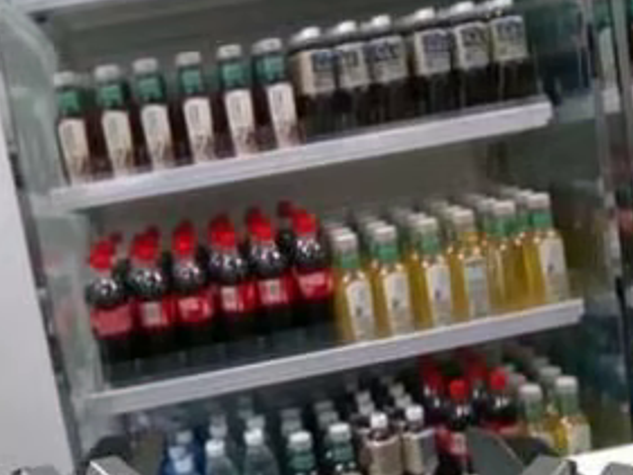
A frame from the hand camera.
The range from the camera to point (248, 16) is 155 cm.
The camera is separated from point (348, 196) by 161 cm.
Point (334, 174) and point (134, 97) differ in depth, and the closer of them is point (134, 97).
